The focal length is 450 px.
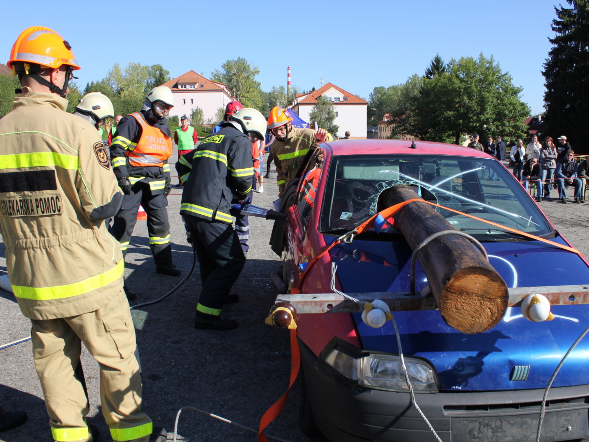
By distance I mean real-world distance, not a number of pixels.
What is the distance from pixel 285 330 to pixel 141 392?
5.32 feet

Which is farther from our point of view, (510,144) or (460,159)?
(510,144)

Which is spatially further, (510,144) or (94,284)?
(510,144)

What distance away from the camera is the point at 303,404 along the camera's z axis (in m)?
2.42

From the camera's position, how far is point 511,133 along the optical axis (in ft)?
170

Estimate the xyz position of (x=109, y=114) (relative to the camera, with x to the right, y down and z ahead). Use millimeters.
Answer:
(-1982, -1138, 4867)

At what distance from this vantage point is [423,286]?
2151 millimetres

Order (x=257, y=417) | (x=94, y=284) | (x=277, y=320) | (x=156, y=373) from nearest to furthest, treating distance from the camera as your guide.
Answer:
(x=277, y=320) < (x=94, y=284) < (x=257, y=417) < (x=156, y=373)

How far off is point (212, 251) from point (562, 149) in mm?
14572

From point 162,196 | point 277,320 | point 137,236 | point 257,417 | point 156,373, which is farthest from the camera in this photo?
point 137,236

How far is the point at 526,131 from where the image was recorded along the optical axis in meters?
54.0

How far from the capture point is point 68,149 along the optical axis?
2.00 metres

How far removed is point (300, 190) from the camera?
3.86 metres

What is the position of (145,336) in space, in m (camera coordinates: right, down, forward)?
(-1.22, 0.95, 3.73)

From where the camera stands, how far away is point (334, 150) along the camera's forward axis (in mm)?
3494

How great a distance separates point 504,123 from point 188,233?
181ft

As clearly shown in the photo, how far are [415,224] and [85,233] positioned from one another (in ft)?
5.19

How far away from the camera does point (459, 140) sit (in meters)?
57.0

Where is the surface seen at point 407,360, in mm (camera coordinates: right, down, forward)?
(466, 577, 1857)

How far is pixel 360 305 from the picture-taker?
181 centimetres

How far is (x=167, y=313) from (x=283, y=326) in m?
2.76

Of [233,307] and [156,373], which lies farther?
[233,307]

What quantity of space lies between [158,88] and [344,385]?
164 inches
